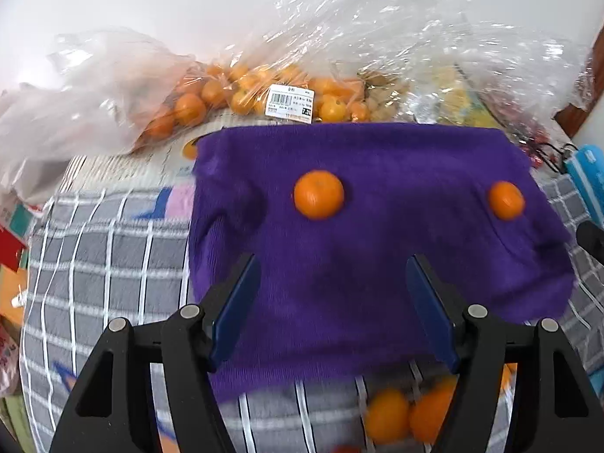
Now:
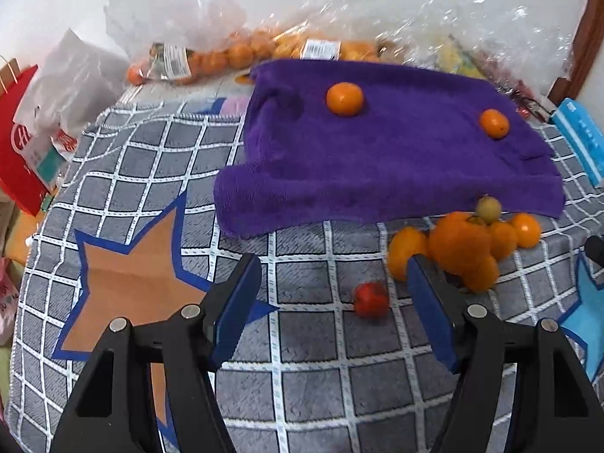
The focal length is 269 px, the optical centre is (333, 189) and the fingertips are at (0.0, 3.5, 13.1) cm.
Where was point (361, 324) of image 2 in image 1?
out of view
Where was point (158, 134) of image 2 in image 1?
[101, 253]
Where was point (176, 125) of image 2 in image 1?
[119, 238]
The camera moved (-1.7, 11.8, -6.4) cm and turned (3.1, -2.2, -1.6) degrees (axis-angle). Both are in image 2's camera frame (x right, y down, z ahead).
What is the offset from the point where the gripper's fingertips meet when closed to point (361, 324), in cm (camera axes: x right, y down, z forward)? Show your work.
Same point in image 1: out of view, so can't triangulate
Depth by eye: about 15.9 cm
Right of the camera: about 1.8 cm
Down from the camera: about 8.7 cm
Offset = (right, down, depth) - fingertips = (1.8, 8.7, 15.9) - (0.0, 3.5, 13.1) = (1.8, 5.2, 2.8) cm
Between the fingers? no
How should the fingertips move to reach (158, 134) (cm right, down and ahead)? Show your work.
Same point in image 1: (101, 253)
Lens distortion: too large to triangulate
Depth by eye: about 23.8 cm
Right of the camera: about -18.7 cm
Down from the camera: about -5.9 cm
Offset = (right, down, depth) - fingertips = (-18.7, -5.9, 23.8) - (0.0, 3.5, 13.1) = (-18.7, -9.4, 10.7) cm
Between the fingers? no
